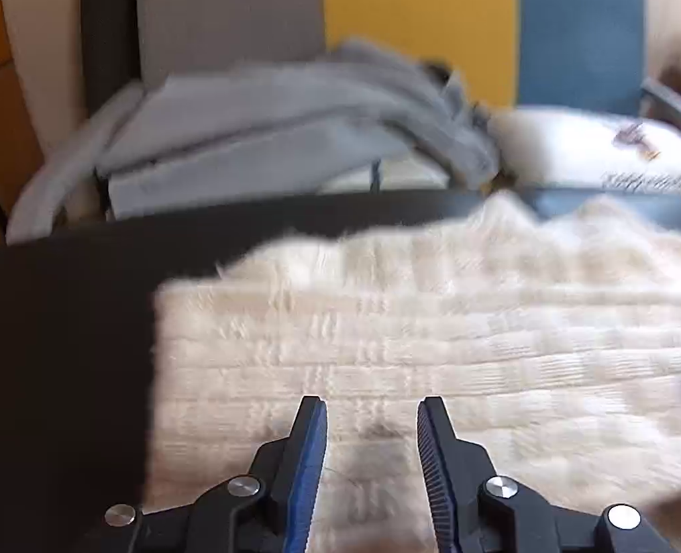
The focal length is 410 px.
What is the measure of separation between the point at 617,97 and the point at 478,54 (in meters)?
0.351

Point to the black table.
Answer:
(11,339)

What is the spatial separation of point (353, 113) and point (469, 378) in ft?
1.445

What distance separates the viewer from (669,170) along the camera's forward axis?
52.1 cm

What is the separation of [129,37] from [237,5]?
271mm

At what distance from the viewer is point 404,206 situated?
0.884 feet

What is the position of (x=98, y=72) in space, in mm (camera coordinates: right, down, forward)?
(-568, -476, 760)

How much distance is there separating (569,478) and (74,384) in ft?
0.763

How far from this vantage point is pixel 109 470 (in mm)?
151

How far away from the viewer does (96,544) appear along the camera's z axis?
55 millimetres

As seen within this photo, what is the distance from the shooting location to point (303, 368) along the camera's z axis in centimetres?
16.1

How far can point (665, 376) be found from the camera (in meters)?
0.141

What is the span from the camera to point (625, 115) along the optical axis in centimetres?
73.1

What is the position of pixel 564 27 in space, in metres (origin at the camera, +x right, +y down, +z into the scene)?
(0.442, -0.519, 0.641)

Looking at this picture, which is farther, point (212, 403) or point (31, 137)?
point (31, 137)

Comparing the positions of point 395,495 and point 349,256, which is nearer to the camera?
point 395,495

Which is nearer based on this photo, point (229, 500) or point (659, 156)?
point (229, 500)

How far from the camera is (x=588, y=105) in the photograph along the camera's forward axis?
2.398 ft
